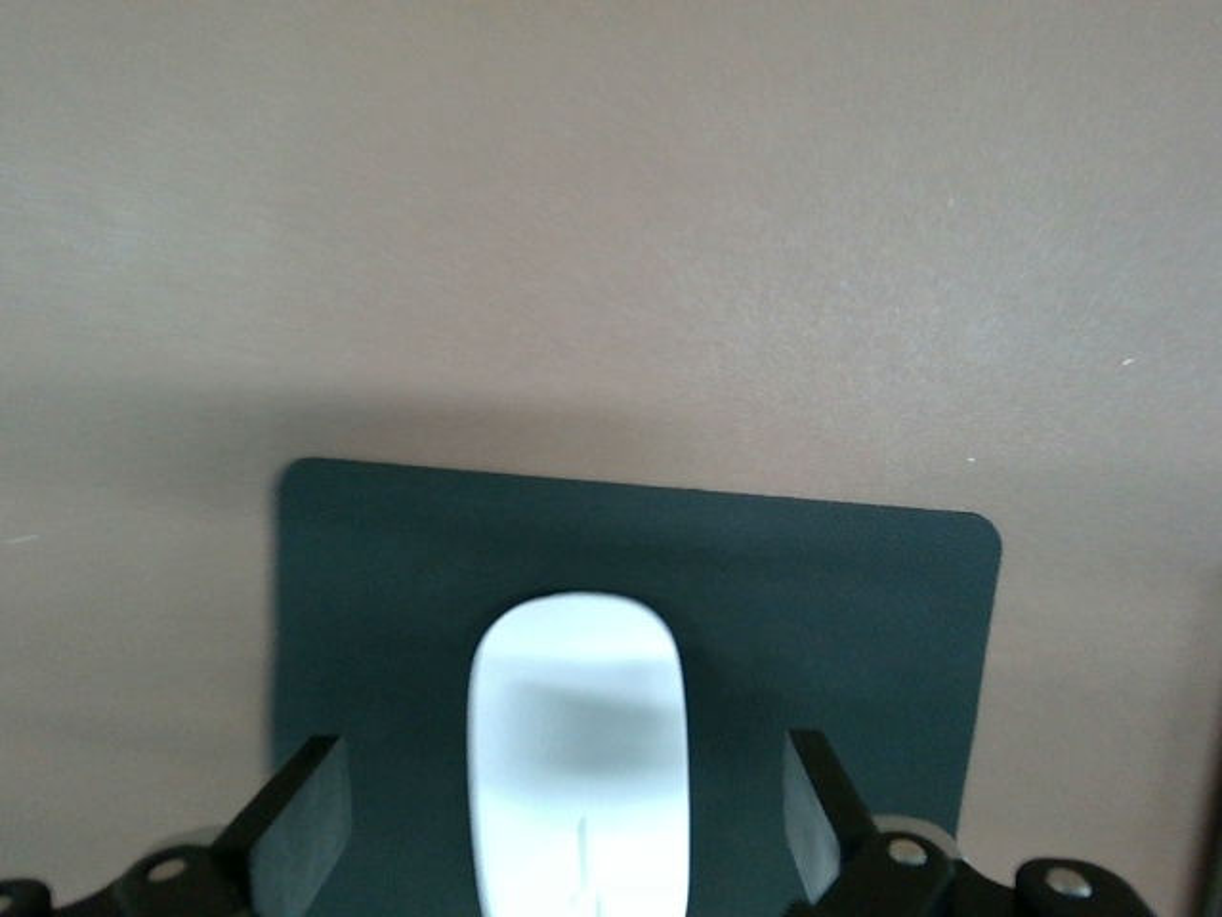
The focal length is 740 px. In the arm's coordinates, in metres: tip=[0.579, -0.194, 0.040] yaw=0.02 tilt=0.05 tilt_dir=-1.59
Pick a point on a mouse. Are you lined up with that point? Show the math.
Mouse: at (575, 698)
Where the gripper would land: (579, 677)
Gap right in the picture ~ -0.001 m
Gap up in the picture ~ -0.006 m
Picture right, in the arm's axes = (cos(yaw), sin(yaw)) = (cos(0.02), sin(0.02)) = (1.000, 0.020)
Picture up, in the arm's axes = (-sin(yaw), cos(yaw)) = (-0.020, 1.000)
Move = gap right * picture right + gap up * picture up = -0.001 * (1.000, 0.020) + (-0.006) * (-0.020, 1.000) = (-0.001, -0.006) m
New position = tip + move = (0.579, -0.194) + (-0.001, -0.006) = (0.578, -0.200) m
Distance to move = sqrt((-0.001)**2 + (-0.006)**2) = 0.006 m
Lined up (within 0.02 m)? 0.006 < 0.02, so yes
